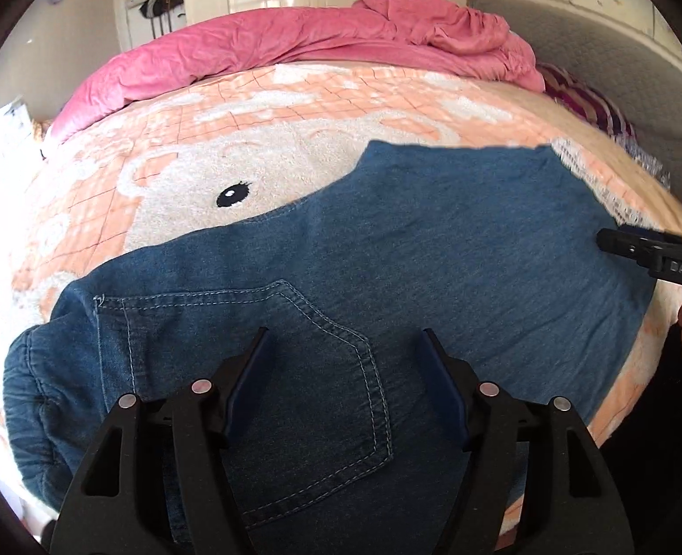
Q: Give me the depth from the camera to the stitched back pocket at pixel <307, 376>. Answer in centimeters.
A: 9.9
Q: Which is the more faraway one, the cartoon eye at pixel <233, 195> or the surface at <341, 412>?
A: cartoon eye at pixel <233, 195>
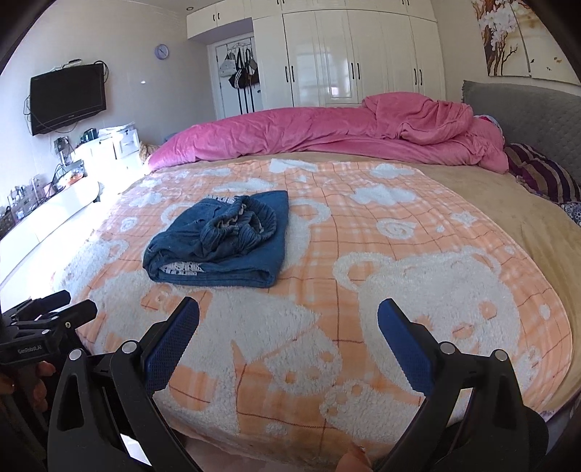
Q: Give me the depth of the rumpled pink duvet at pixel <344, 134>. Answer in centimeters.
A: 78.6
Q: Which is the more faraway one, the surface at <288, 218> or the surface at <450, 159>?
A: surface at <450, 159>
